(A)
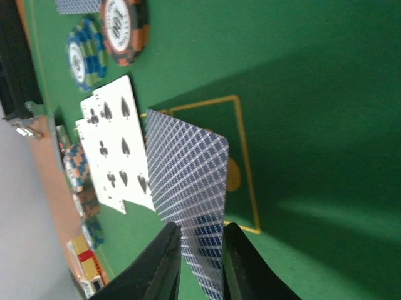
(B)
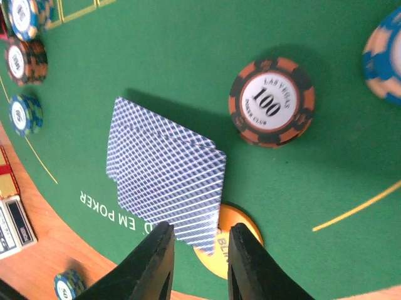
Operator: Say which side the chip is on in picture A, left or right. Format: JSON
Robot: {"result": "left"}
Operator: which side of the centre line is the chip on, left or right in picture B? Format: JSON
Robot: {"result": "right"}
